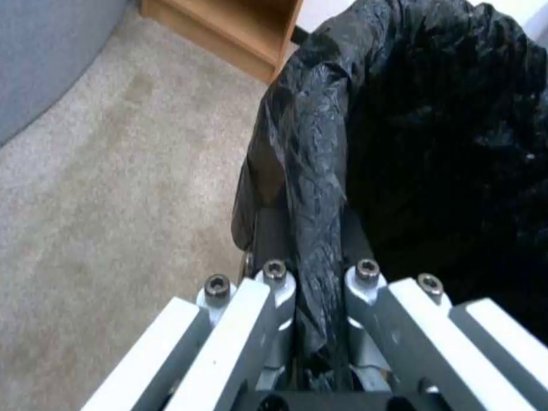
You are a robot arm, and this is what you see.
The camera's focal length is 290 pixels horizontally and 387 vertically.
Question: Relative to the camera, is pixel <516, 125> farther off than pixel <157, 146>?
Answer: No.

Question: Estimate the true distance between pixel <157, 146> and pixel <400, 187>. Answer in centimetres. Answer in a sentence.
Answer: The estimated distance from pixel <400, 187> to pixel <157, 146> is 50.0 centimeters.

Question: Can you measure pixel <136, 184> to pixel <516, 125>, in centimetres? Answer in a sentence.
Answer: From pixel <136, 184> to pixel <516, 125> it is 51.9 centimeters.

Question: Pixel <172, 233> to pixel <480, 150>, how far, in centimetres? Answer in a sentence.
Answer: distance from pixel <172, 233> to pixel <480, 150> is roughly 44.1 centimeters

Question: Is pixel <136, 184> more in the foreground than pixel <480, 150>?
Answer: No.

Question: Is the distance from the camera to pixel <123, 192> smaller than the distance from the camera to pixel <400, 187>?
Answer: No.

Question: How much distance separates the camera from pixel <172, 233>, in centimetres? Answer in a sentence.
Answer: Pixel <172, 233> has a depth from the camera of 49.6 centimeters.

